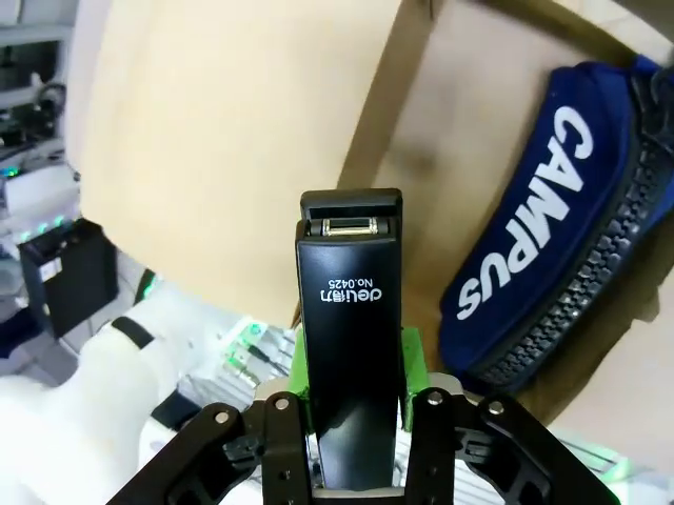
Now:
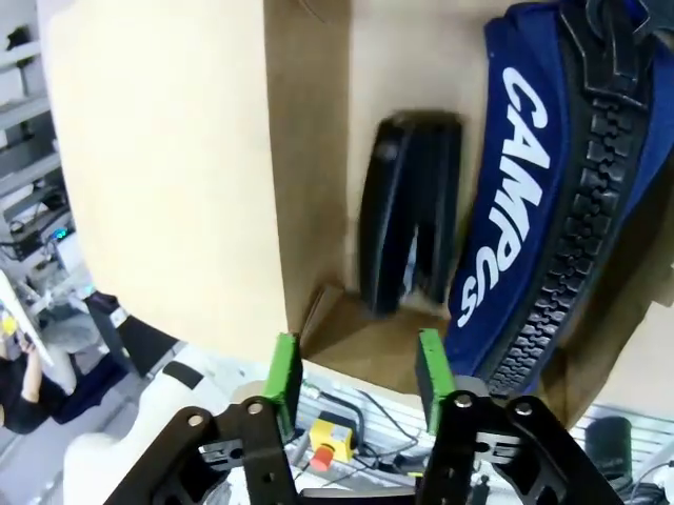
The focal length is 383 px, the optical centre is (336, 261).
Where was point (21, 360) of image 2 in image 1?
out of view
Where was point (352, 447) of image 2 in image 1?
hidden
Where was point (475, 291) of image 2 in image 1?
[478, 291]
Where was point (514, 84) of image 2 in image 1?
[565, 121]
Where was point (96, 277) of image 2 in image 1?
[86, 200]
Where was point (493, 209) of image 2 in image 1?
[511, 221]
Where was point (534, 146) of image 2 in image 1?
[568, 172]
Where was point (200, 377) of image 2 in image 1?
[150, 339]
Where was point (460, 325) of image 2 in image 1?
[461, 318]
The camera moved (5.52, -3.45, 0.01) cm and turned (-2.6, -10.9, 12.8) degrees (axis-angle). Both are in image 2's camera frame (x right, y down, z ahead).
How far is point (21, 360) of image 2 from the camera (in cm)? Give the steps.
Match in image 1: out of view, so can't triangulate
Depth by eye: about 176.6 cm
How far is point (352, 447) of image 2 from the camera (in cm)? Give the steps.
Match in image 1: hidden, so can't triangulate
Depth by eye: about 68.3 cm
